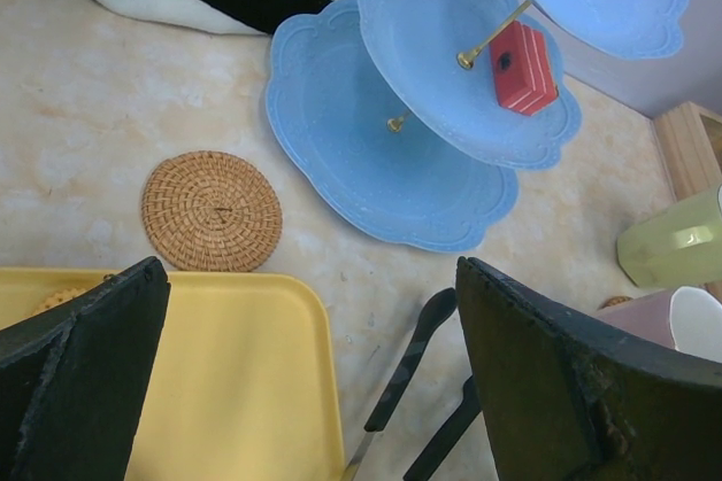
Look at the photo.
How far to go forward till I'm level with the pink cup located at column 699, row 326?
~9.1 cm.

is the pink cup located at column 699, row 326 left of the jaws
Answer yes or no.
No.

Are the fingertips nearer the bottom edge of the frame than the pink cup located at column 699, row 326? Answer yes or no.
No.

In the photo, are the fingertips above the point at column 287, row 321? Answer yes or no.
Yes.

